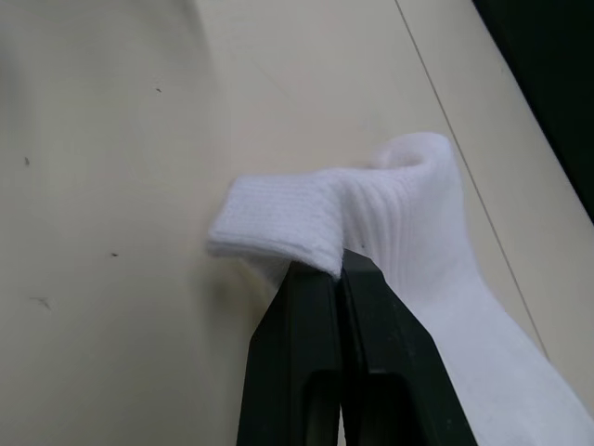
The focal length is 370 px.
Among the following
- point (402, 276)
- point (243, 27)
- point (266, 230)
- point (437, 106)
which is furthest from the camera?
point (437, 106)

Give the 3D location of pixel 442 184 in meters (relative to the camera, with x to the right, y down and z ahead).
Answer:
(0.050, -0.013, 0.126)

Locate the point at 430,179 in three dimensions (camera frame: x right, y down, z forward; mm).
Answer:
(43, -14, 118)

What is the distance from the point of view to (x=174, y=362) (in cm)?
8.9

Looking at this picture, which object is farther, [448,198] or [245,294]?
[448,198]

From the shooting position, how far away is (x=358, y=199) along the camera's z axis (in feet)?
0.310

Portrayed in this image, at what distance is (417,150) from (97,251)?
0.361ft

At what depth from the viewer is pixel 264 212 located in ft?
0.278

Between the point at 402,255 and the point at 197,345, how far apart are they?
65 millimetres

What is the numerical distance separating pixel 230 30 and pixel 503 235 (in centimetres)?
21.6

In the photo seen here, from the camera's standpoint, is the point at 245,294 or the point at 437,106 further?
the point at 437,106

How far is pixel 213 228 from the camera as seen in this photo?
92 millimetres

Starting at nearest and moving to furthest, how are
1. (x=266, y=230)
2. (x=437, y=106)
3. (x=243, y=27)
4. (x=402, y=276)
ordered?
(x=266, y=230) → (x=402, y=276) → (x=243, y=27) → (x=437, y=106)

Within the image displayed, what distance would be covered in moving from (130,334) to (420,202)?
0.089 metres

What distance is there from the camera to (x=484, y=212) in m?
0.245

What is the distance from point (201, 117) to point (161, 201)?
37 millimetres

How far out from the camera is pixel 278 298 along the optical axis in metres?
0.069

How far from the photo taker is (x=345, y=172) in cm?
9.9

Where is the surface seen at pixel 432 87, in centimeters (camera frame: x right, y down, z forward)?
(10.1, -10.0, 27.0)

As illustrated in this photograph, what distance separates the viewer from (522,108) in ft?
1.286

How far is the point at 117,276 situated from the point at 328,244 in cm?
5.3

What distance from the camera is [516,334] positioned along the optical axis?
5.57 inches
